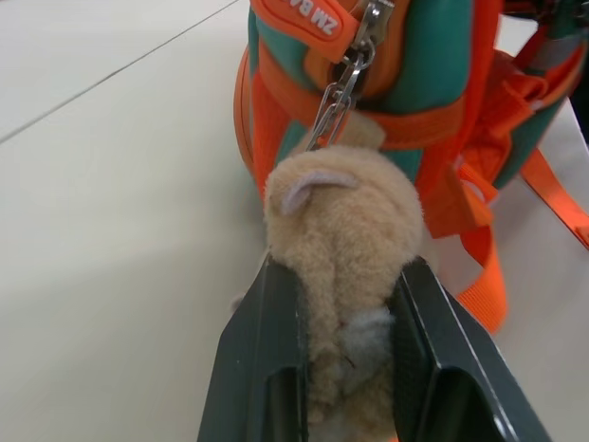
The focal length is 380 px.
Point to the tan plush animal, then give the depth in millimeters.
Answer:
(345, 248), 71 millimeters

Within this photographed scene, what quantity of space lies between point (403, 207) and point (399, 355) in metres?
0.028

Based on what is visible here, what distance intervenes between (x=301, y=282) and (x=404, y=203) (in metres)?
0.026

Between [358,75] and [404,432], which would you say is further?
[358,75]

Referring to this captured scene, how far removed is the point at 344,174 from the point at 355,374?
38mm

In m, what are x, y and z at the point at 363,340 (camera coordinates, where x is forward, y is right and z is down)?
(0.067, 0.013, 0.022)

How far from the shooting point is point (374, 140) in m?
0.101

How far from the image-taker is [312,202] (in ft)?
0.246

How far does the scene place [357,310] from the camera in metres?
0.068

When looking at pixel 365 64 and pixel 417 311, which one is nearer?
pixel 417 311

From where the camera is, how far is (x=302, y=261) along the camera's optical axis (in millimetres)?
71

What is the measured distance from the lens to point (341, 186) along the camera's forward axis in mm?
75

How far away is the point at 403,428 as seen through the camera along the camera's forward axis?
6.6cm

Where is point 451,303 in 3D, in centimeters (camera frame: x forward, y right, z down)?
(6.6, 2.8, 1.5)

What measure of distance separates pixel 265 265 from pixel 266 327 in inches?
0.75

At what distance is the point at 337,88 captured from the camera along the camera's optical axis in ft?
0.309

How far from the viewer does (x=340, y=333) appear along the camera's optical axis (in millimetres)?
68
